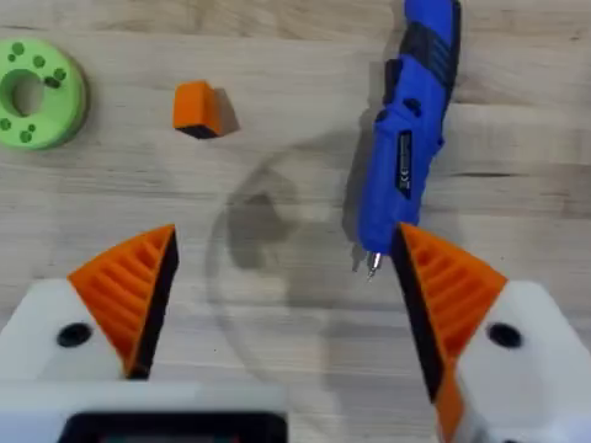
Query: i need the depth for the blue plastic electric screwdriver at (408, 117)
(in centimeters)
Result: 33.9 cm
Query: Compute the depth of the surface at (270, 81) in camera coordinates. (in centimeters)
Result: 37.4 cm
Query: What's the camera depth reading for the surface at (285, 337)? (in centimeters)
Result: 39.4 cm
Query: Calculate the distance from the blue plastic electric screwdriver at (408, 117) to the surface at (190, 259). (in centimeters)
Result: 21.2 cm
Query: What's the length of the vector from the surface at (415, 84) to the surface at (291, 118)? (in centimeters)
Result: 10.2 cm
Query: In three-dimensional space, how far apart are the surface at (285, 337) and the surface at (361, 101)? (in centimeters)
Result: 21.2 cm
Query: Estimate how far the surface at (270, 81) lies from the surface at (33, 254) in the physical scene. (in centimeters)
Result: 25.2 cm
